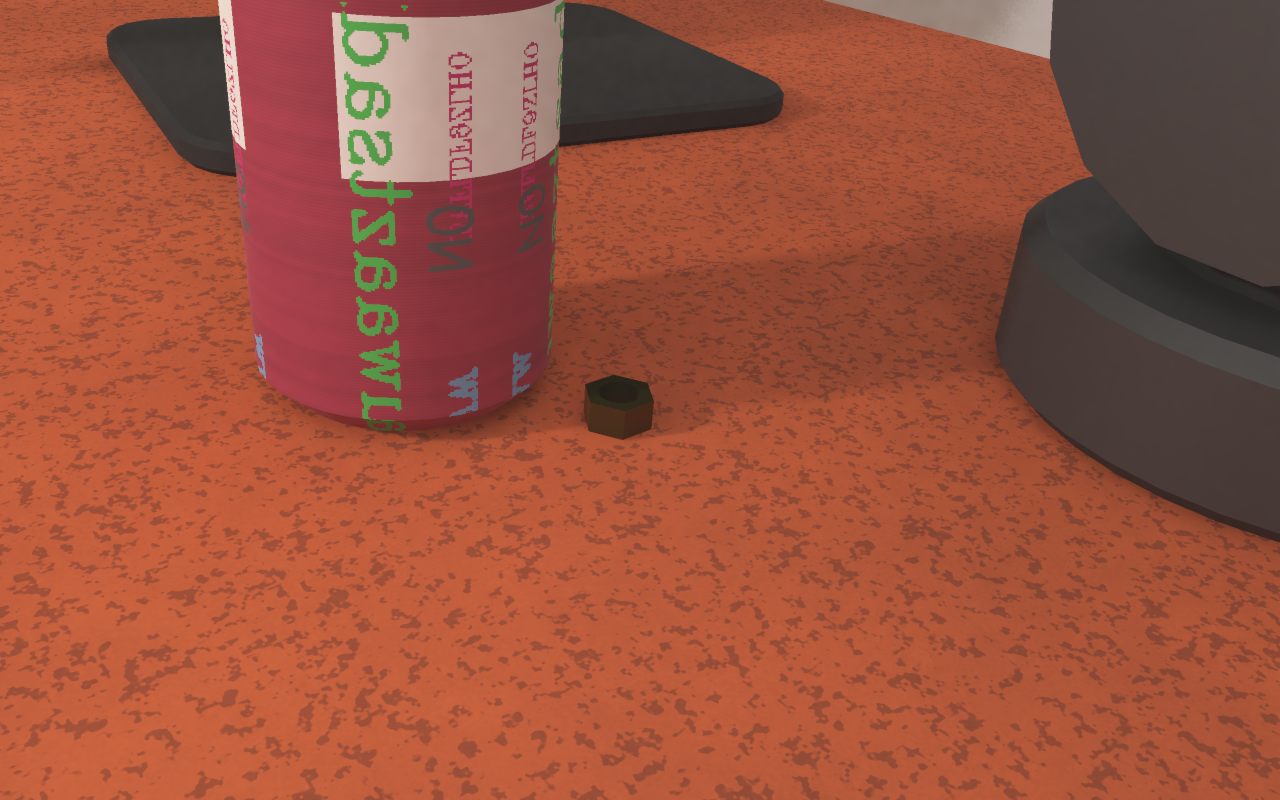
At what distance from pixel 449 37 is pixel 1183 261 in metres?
0.15

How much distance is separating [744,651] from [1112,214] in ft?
0.48

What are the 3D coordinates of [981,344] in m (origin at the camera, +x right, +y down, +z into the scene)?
(0.082, -0.013, 0.279)

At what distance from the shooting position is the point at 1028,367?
247 millimetres

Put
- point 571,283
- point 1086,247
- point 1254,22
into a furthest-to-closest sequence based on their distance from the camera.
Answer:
point 571,283
point 1086,247
point 1254,22

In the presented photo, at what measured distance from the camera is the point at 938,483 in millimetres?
224

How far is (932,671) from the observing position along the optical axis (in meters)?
0.18

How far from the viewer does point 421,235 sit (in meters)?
0.20

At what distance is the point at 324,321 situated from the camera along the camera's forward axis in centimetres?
20.9

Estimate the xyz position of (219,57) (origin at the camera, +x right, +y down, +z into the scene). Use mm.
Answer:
(-151, -123, 415)

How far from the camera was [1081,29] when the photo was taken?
22.4 centimetres

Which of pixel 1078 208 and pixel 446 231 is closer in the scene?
pixel 446 231

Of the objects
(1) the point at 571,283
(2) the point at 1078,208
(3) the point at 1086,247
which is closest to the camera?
(3) the point at 1086,247

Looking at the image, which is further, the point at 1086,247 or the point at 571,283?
the point at 571,283

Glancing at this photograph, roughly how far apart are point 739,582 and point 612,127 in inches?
9.23

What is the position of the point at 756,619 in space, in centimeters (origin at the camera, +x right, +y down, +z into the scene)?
(1.9, 3.5, 18.5)

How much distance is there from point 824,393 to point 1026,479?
4.7 cm

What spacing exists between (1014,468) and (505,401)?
10.2 cm

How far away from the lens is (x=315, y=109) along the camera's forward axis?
19.0 centimetres

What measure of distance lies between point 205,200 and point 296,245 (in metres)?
0.14

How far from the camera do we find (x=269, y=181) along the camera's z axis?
201 millimetres

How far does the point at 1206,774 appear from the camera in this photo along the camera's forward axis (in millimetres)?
163

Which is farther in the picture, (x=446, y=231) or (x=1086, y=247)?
(x=1086, y=247)
